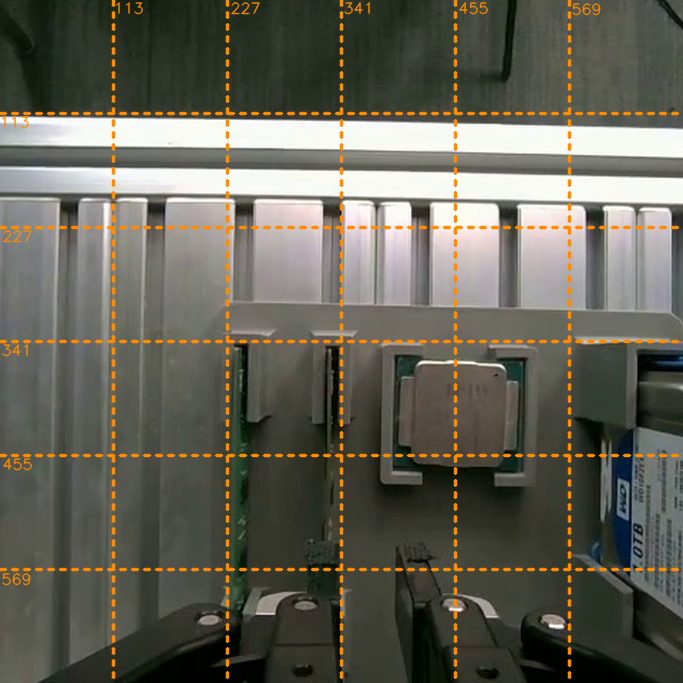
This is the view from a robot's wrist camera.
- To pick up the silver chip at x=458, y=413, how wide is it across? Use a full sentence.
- The width across the silver chip at x=458, y=413 works out to 3.8 centimeters.
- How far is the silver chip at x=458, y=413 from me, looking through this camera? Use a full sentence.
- Measured from the camera, the silver chip at x=458, y=413 is 23.0 centimeters away.
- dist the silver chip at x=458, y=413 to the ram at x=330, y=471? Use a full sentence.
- Measured point to point, the silver chip at x=458, y=413 and the ram at x=330, y=471 are 5.7 centimeters apart.
